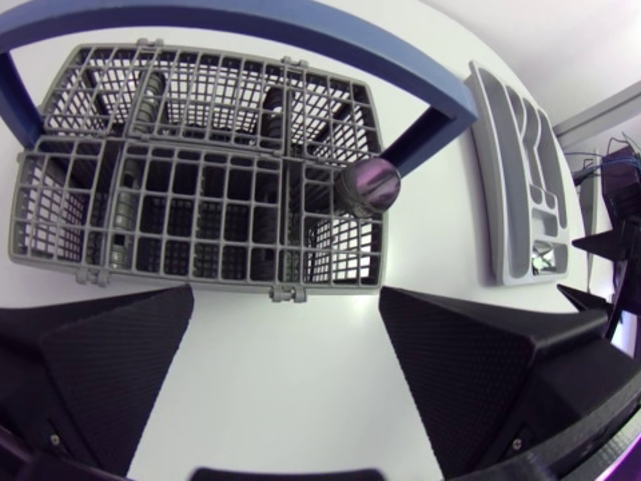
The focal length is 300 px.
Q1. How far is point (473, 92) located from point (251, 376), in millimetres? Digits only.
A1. 502

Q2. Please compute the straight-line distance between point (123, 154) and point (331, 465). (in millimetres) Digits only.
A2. 340

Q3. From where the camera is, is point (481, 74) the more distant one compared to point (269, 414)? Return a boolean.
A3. True

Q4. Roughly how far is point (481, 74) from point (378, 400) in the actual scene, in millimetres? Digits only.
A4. 518

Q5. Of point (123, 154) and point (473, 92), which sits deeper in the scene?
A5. point (473, 92)

